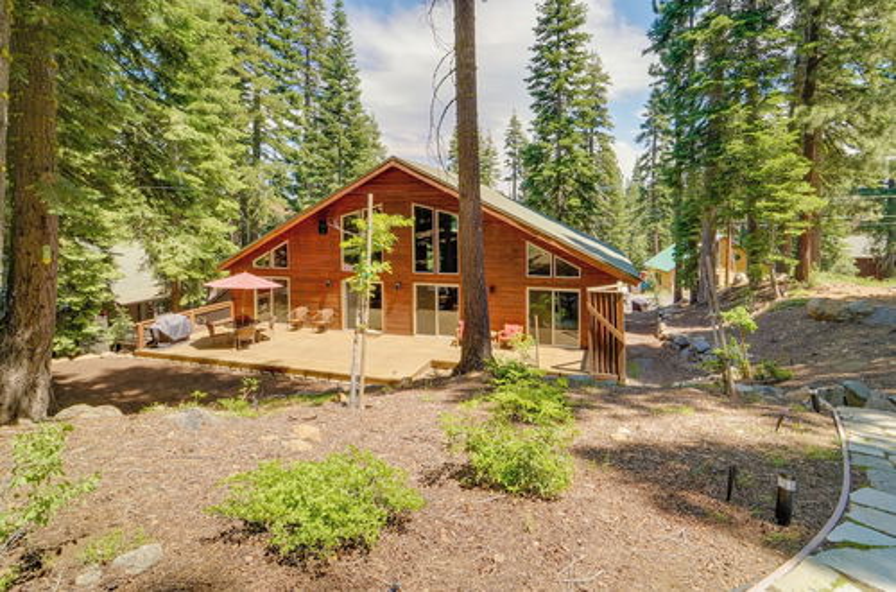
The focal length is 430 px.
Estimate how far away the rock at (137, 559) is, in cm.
260.9
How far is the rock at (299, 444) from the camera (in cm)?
432.0
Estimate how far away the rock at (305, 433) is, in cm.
469.7
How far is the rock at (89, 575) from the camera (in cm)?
248.6
